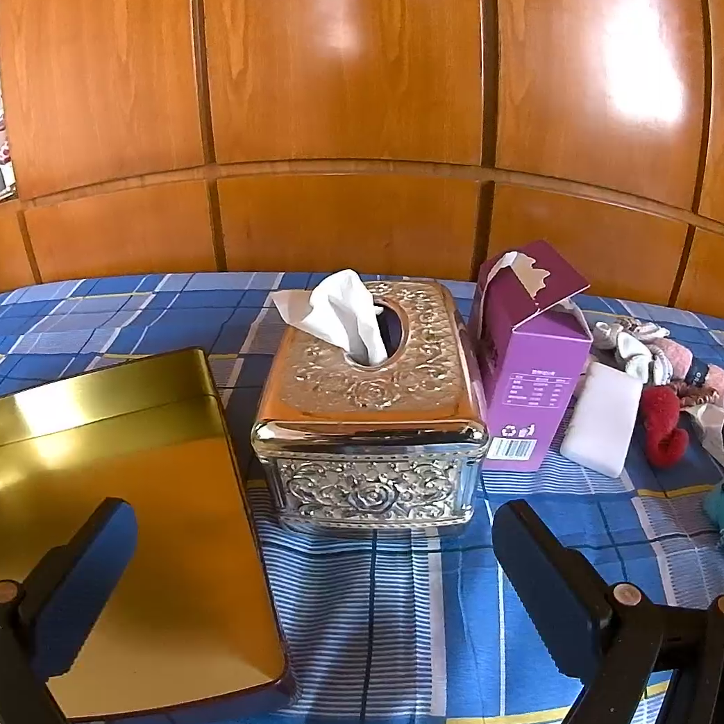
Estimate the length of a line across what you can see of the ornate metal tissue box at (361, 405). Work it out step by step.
Actual size: about 11.1 cm
Edges: (259, 405), (476, 405)
Size in the image = 476 - 259 = 217 px
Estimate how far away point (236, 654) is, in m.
0.196
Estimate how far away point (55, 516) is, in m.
0.272
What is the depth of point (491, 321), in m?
0.269
